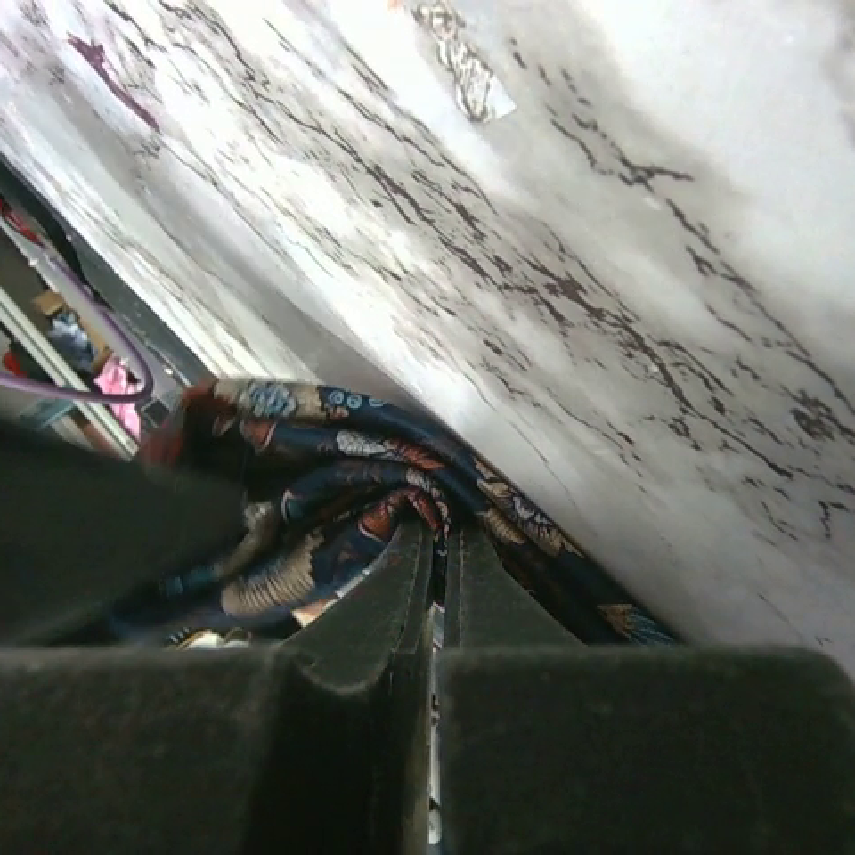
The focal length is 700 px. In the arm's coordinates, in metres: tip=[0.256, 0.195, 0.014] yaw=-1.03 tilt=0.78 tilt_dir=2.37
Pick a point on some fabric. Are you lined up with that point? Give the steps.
Fabric: at (330, 462)
Spot straight below the gripper: (471, 504)
Offset right in the image ≈ -0.024 m
Offset up in the image ≈ 0.012 m
Image right, in the arm's axes = (cos(yaw), sin(yaw)) = (cos(-1.03), sin(-1.03)) = (0.515, -0.857)
Image up, in the arm's axes = (-sin(yaw), cos(yaw)) = (0.857, 0.515)
Move = offset right × image right + offset up × image up = -0.024 × (0.515, -0.857) + 0.012 × (0.857, 0.515) = (-0.002, 0.027) m
New position = tip + move = (0.256, 0.195) + (-0.002, 0.027) = (0.254, 0.222) m
Length of the move = √((-0.002)² + 0.027²) = 0.027 m
Lined up (within 0.02 m)? 0.027 ≥ 0.02, so no
